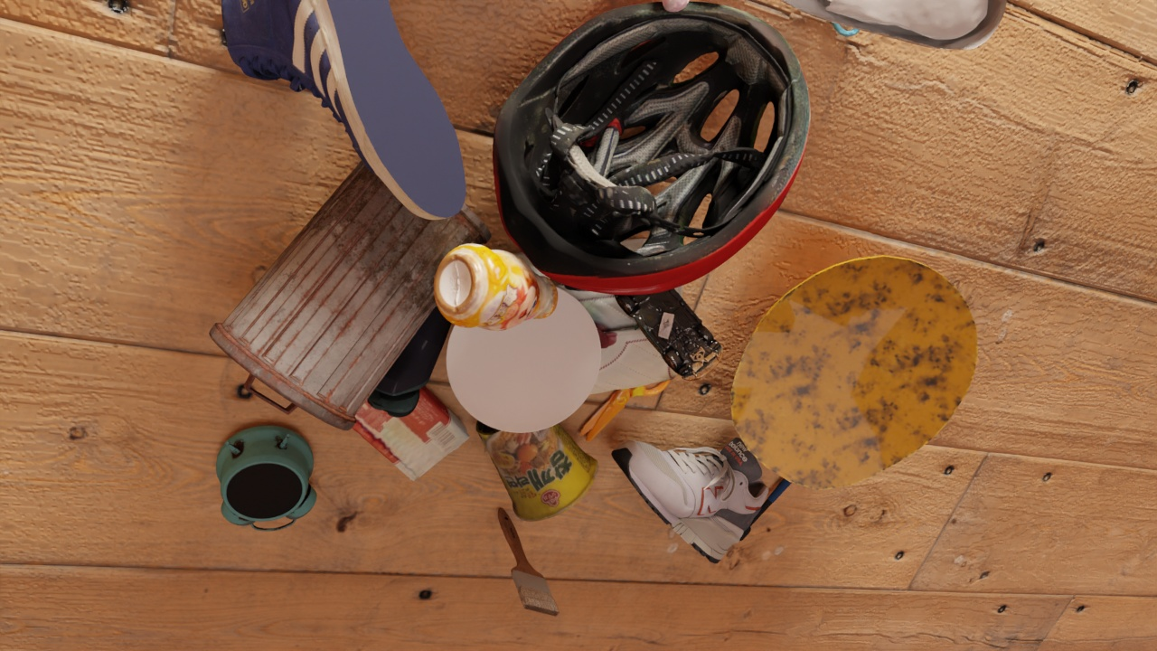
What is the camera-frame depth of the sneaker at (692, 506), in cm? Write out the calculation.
Edges: (626, 443), (728, 551)
Actual size across the line of sight ≈ 16.8 cm
Size in the image = √((728 - 626)² + (551 - 443)²) = 149 px
Focal length ≈ 830 px
Distance from the camera = focal length · actual size / size in the image = 830 · 16.8 / 149 = 93.6 cm
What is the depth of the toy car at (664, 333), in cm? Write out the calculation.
Edges: (628, 295), (694, 377)
Actual size across the line of sight ≈ 9.2 cm
Size in the image = √((694 - 628)² + (377 - 295)²) = 105 px
Distance from the camera = focal length · actual size / size in the image = 830 · 9.2 / 105 = 72.7 cm
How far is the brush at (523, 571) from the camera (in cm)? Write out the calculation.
Edges: (499, 507), (544, 613)
Actual size across the line of sight ≈ 12.1 cm
Size in the image = √((544 - 499)² + (613 - 507)²) = 115 px
Distance from the camera = focal length · actual size / size in the image = 830 · 12.1 / 115 = 87.3 cm
